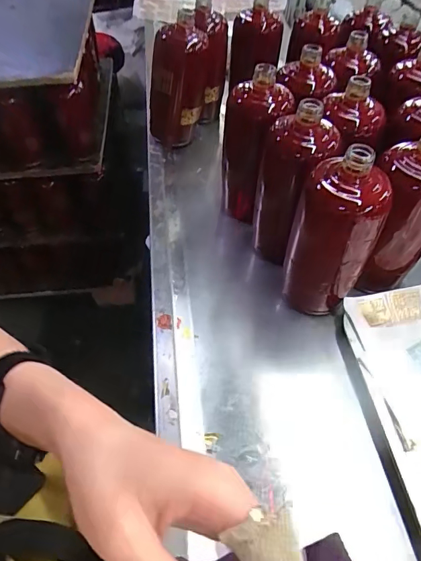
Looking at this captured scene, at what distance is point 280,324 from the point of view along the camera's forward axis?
18.90 inches

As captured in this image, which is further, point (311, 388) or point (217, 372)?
point (311, 388)

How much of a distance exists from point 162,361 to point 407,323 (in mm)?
271

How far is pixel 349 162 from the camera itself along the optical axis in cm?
36.9

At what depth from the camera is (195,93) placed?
732 millimetres

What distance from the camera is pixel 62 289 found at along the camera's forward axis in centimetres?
123.9

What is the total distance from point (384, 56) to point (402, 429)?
51.2 cm

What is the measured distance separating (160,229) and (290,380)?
0.276 metres

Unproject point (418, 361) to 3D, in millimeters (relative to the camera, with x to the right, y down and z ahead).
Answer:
(218, 85, 441)

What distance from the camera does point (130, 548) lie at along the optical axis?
182 millimetres

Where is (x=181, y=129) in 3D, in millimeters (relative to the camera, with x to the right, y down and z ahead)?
(-48, -250, 687)

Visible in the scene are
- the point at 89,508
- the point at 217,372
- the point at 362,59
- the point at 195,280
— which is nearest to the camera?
the point at 89,508

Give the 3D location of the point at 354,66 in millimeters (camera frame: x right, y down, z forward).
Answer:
(196, -291, 565)

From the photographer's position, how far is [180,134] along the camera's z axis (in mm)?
703

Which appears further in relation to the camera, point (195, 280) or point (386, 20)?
point (386, 20)

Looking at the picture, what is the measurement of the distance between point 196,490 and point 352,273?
304 mm

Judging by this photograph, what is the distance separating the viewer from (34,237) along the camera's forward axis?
3.742 ft

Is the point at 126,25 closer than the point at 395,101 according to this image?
No

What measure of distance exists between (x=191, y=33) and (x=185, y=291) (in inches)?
14.38

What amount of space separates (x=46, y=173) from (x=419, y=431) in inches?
34.67

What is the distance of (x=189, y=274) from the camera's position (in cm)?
52.4

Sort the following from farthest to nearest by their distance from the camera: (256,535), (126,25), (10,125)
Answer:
(126,25) → (10,125) → (256,535)

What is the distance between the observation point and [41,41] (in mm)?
1133
